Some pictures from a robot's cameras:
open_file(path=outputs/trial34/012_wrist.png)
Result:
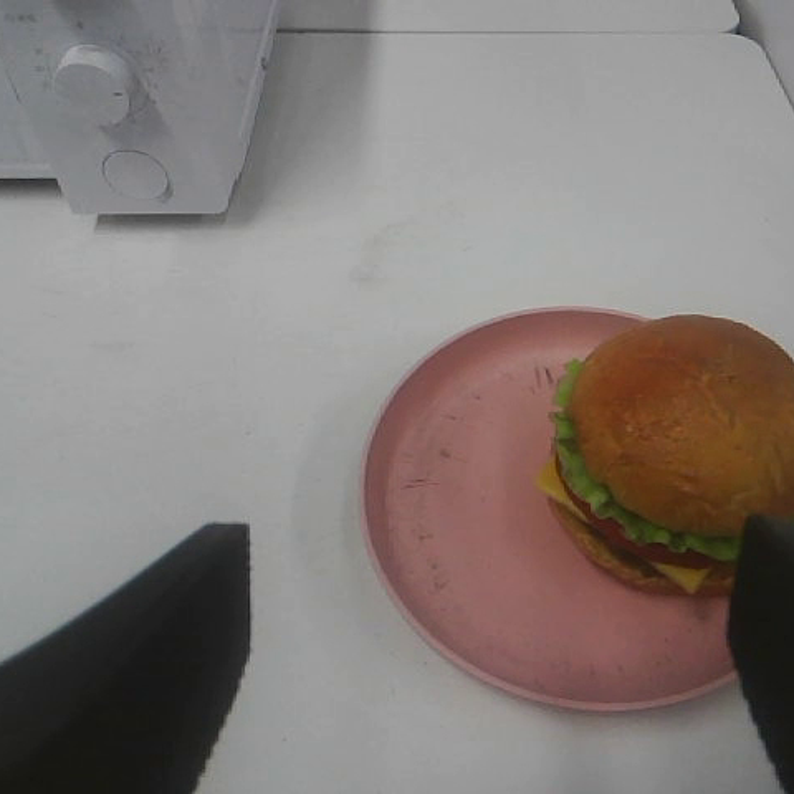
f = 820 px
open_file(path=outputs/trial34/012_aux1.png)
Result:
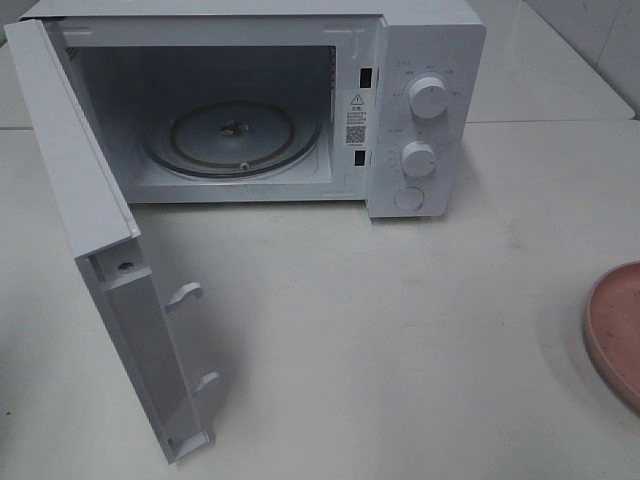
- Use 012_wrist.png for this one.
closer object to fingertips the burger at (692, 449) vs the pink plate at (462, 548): the burger
